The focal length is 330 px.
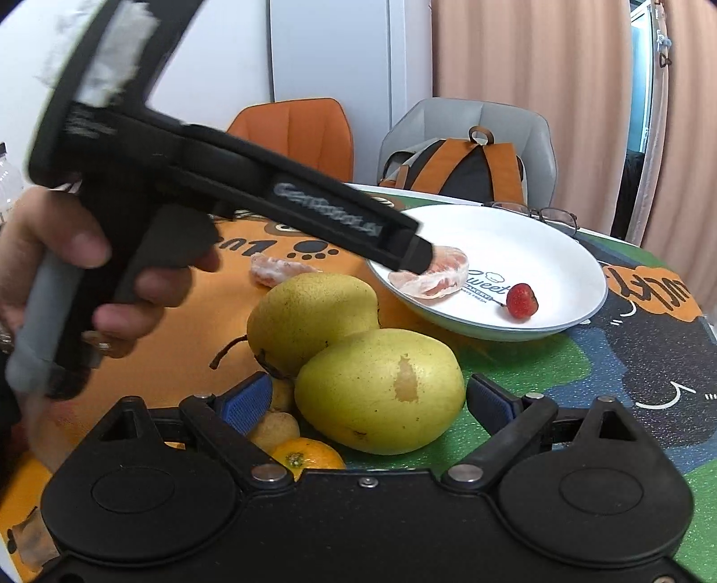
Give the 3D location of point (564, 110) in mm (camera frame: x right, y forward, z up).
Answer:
(828, 1064, 775)

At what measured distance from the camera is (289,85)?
3.434ft

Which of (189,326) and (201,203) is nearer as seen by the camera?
(201,203)

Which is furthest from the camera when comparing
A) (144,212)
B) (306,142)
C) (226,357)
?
(306,142)

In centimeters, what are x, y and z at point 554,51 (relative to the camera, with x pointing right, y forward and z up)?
(77.4, 94.0, 100.9)

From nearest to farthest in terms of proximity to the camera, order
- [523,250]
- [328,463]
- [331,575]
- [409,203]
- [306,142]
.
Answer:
1. [331,575]
2. [328,463]
3. [523,250]
4. [409,203]
5. [306,142]

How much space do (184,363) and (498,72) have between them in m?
1.505

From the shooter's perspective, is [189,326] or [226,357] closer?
[226,357]

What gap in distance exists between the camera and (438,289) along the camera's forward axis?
0.769 ft

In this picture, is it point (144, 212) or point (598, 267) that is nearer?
point (144, 212)

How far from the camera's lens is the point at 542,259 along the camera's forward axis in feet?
0.936

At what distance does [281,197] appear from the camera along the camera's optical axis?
90 millimetres

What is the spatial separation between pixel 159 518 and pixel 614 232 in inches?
70.83

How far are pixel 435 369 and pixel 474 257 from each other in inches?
7.96

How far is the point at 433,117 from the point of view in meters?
0.796

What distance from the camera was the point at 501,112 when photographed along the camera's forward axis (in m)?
0.727

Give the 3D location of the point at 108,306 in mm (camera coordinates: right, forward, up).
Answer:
(-102, 103, -4)

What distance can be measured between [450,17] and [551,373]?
1523 mm

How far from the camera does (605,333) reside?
22.3 cm

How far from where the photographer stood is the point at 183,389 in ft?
0.616

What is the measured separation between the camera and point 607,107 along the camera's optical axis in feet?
3.128

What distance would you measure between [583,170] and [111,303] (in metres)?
1.571

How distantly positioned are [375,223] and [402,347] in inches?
2.19
